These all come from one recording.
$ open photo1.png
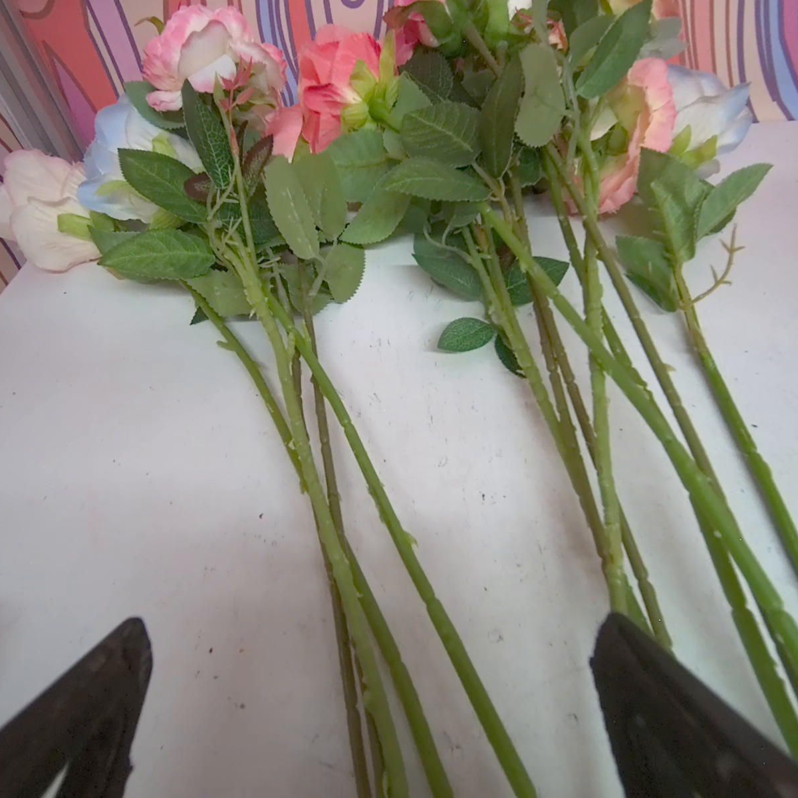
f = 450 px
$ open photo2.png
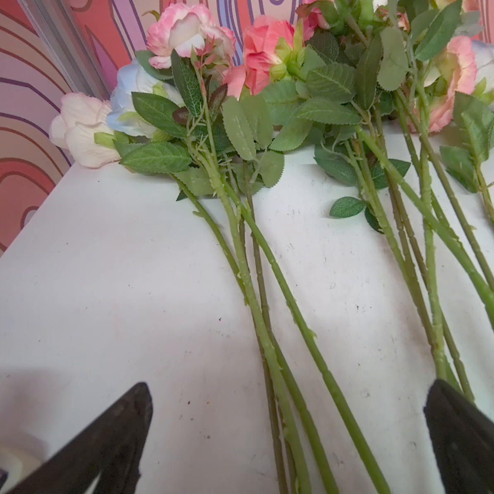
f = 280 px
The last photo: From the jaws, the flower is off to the left as seen in the photo.
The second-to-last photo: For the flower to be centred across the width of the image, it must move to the right.
